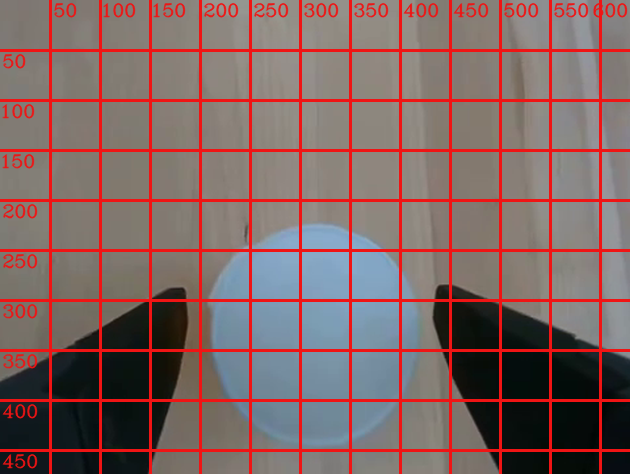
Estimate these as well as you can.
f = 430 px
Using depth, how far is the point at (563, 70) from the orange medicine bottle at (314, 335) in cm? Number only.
19.5
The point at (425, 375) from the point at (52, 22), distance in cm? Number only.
19.2
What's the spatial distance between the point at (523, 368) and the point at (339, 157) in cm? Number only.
10.9
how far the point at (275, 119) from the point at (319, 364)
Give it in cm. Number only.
10.8
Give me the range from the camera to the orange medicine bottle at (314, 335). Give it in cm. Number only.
8.9
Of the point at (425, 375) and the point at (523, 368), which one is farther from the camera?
point at (425, 375)
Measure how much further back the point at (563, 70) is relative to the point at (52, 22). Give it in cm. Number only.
5.9
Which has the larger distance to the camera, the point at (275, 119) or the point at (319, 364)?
point at (275, 119)
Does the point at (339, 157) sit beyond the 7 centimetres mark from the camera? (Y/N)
Y
